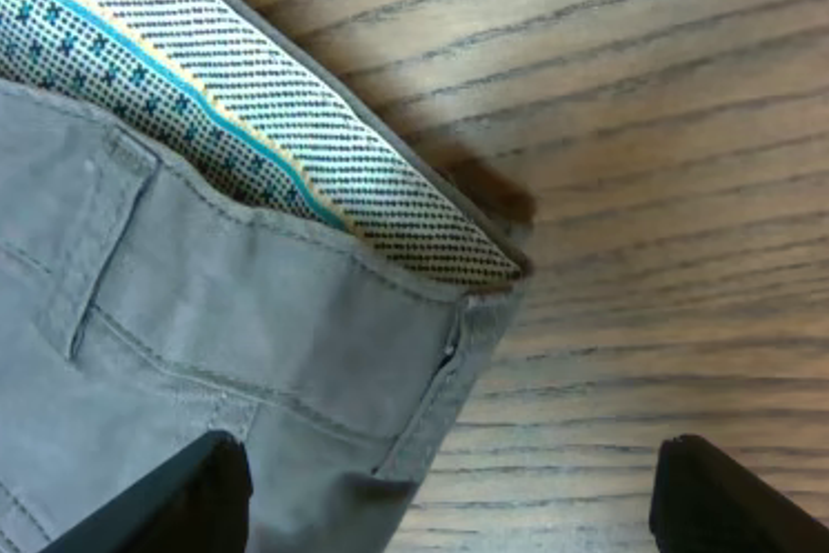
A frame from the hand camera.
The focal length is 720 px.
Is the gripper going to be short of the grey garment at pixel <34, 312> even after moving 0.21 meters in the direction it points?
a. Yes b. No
b.
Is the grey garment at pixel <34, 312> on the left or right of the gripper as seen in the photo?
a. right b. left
b.
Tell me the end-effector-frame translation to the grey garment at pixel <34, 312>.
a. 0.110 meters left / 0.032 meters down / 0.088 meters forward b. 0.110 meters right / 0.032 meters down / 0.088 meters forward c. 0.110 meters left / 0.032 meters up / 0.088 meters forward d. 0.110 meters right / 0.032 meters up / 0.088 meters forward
a.
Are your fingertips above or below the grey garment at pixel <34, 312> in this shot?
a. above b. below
b.
